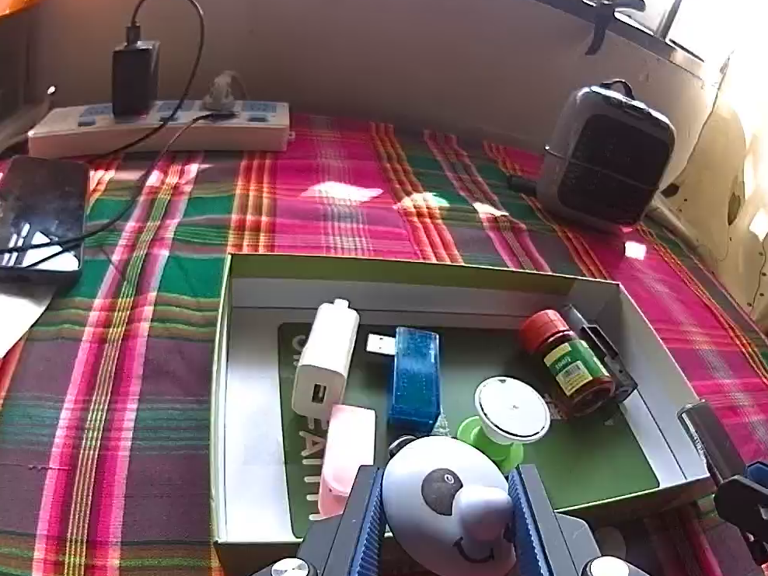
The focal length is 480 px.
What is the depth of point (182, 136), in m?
0.341
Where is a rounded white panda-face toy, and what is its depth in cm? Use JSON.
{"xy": [446, 494], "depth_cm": 11.3}
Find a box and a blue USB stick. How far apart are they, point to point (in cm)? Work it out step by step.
Box: pixel (628, 463), depth ≈ 24.2 cm
Blue USB stick: pixel (416, 354), depth ≈ 23.0 cm
Difference in the image plane ≈ 12.8 cm
Depth difference = 24.2 - 23.0 = 1.2 cm
Distance = sqrt(difference in the image plane^2 + depth difference^2) = sqrt(12.8^2 + 1.2^2) = 12.9 cm
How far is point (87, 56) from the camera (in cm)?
36.6
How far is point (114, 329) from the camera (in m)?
0.205
